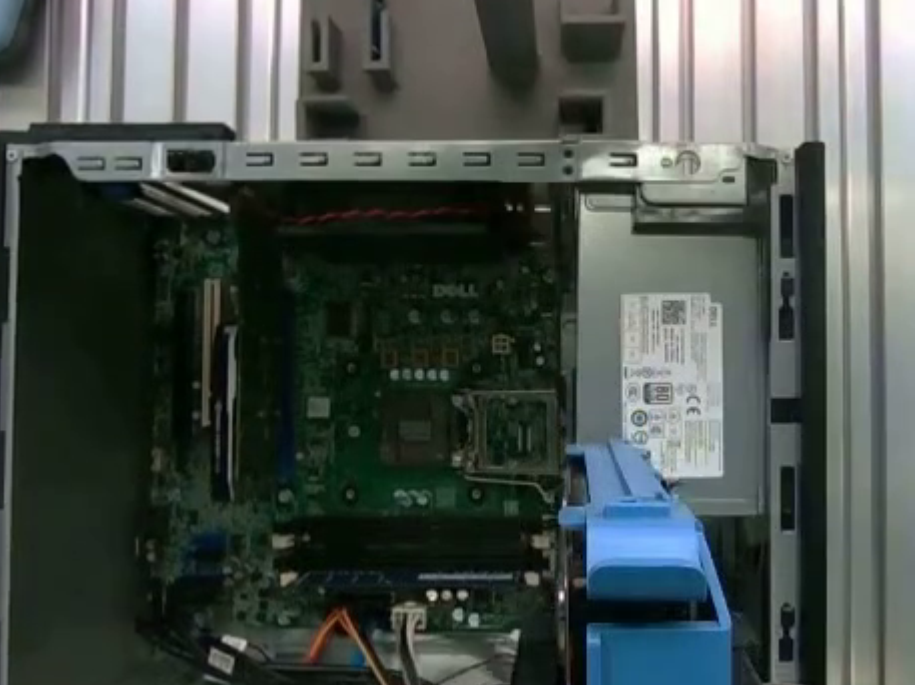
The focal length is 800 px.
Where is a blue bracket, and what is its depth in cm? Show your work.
Location: (659, 679)
Endpoints: (587, 633), (730, 619)
Size in pixels = √((730 − 587)² + (633 − 619)²) = 144 px
Actual size ≈ 2.2 cm
Depth = focal length × actual size ÷ size in pixels = 800 × 2.2 ÷ 144 = 12.2 cm
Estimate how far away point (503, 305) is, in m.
0.475
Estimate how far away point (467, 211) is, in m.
0.338
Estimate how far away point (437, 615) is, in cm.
46.2
